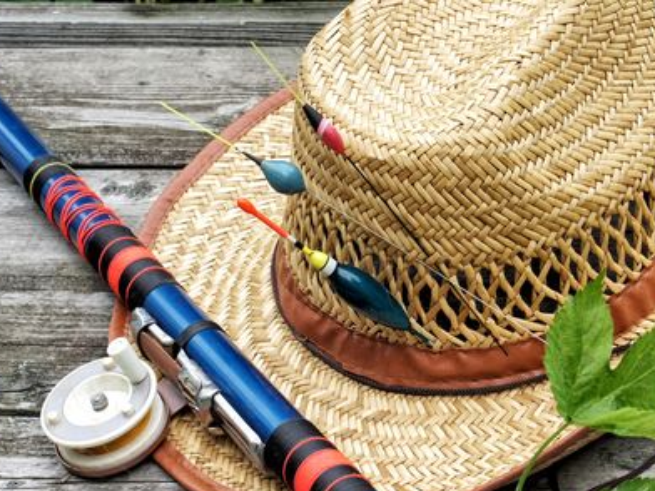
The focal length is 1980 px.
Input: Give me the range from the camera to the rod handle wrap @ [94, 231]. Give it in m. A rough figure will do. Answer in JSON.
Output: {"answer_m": 0.96}
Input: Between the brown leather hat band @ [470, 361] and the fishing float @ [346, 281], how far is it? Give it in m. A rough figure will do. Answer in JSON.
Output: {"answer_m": 0.07}
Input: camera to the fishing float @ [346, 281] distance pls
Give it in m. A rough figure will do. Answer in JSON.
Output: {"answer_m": 0.82}
